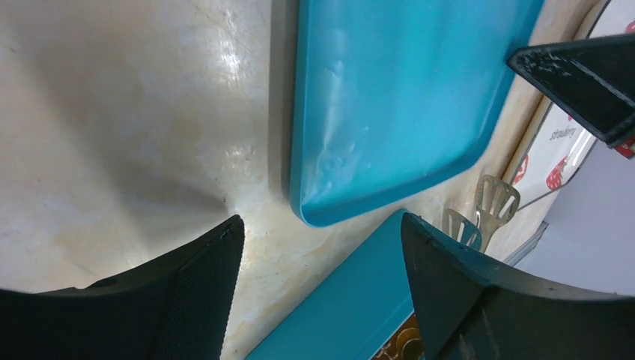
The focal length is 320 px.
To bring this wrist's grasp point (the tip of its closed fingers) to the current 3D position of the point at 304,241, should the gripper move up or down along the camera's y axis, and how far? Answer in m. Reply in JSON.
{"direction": "down", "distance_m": 0.019}

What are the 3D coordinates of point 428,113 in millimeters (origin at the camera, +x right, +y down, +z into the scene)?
(70, -44, 214)

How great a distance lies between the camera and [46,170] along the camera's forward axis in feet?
0.33

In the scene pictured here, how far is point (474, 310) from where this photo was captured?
0.08 meters

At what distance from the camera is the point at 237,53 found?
11.9 centimetres

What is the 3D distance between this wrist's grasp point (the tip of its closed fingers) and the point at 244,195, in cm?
4.0

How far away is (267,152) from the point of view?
0.493 ft

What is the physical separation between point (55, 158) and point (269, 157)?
0.08 metres

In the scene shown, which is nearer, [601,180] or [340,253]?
[340,253]

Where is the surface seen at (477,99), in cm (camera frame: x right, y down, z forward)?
(11.8, -6.2, 24.6)

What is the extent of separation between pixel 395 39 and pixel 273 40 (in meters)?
0.07

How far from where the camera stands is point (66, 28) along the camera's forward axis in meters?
0.09

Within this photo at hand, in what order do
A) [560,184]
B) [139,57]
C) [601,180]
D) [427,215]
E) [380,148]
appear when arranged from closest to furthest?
[139,57] → [380,148] → [427,215] → [560,184] → [601,180]

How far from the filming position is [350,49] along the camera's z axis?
14.8cm

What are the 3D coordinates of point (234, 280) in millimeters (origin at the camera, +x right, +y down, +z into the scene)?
(-37, 42, 134)

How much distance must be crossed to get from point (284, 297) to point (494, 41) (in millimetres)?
227

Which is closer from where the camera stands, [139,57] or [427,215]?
[139,57]

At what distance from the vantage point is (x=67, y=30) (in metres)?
0.09

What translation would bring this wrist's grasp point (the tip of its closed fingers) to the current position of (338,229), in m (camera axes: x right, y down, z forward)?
(0.011, 0.014, 0.070)

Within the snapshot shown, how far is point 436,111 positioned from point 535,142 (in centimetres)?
25.2

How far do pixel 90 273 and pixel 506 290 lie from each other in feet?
0.47

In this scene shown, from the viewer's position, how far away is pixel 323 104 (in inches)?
6.05

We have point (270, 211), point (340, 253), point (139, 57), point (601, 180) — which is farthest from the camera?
point (601, 180)

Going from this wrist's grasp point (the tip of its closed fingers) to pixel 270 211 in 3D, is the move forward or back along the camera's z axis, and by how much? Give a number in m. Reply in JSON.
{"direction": "forward", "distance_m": 0.021}

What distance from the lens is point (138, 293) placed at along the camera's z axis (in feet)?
0.21

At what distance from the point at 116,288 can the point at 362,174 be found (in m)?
0.15

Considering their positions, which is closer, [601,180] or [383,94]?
[383,94]
